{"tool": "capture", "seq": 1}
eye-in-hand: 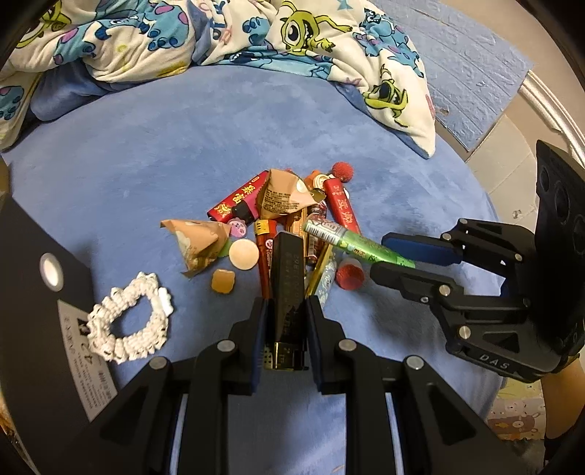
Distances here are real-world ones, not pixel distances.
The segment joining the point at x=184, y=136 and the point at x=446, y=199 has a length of 38 cm.
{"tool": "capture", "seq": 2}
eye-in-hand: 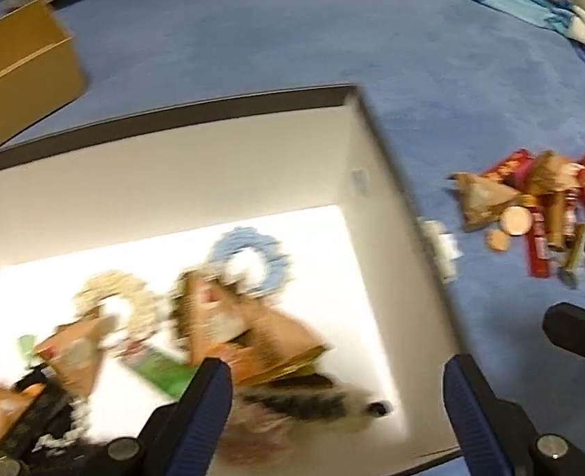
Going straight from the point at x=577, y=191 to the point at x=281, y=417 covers 35 cm.
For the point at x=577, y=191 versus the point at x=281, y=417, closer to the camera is the point at x=281, y=417.
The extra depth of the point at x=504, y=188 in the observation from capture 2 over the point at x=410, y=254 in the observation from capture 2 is 10 cm.
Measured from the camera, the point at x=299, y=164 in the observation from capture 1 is 25 cm away.
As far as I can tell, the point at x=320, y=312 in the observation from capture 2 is 29 cm from the camera.
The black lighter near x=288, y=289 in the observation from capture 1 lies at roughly 12 cm from the camera.
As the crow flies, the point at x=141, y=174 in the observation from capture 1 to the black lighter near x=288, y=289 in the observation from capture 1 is 22 cm.
